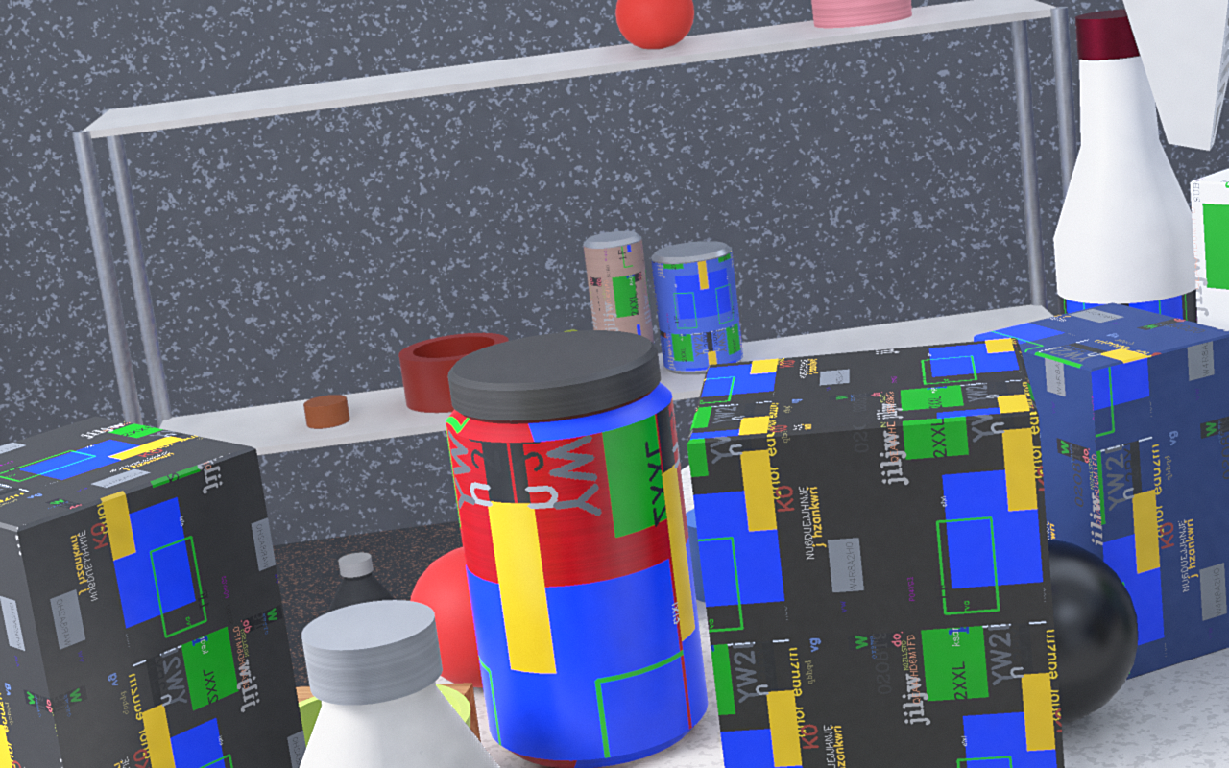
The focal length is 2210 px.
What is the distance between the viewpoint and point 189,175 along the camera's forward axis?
3.493 metres

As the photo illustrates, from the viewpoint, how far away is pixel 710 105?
3517 mm

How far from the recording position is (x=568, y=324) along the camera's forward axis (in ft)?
11.778

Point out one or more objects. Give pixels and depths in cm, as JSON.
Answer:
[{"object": "jar", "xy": [576, 547], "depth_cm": 78.4}]

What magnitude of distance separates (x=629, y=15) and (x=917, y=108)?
167.7 cm

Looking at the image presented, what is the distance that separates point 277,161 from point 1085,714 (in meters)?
2.839

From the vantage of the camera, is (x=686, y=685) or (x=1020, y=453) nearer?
(x=1020, y=453)

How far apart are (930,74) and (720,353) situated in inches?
64.48

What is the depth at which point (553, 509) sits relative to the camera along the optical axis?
78.0 cm

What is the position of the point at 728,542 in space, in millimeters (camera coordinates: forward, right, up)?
(477, 25, -34)

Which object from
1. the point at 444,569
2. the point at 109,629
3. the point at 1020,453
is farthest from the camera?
the point at 444,569

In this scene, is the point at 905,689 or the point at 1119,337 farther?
the point at 1119,337

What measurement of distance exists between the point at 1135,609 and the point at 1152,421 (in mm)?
71

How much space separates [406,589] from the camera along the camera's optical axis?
3.356 m

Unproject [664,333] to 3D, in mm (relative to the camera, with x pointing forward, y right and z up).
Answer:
(2021, 46, 46)

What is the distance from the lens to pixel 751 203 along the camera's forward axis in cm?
356.0

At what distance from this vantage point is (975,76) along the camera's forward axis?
3.532 m

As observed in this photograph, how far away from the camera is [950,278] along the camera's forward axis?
361.1 centimetres
